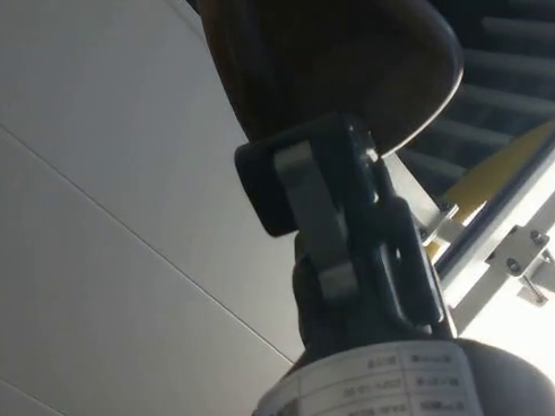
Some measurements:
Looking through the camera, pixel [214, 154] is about 5 feet away.
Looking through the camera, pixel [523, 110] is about 10 feet away.
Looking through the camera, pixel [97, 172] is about 5 feet away.
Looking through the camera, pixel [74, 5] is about 5 feet away.
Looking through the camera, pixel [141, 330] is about 5 feet away.
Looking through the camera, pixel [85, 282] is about 5 feet away.
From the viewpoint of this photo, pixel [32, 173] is 5 feet away.
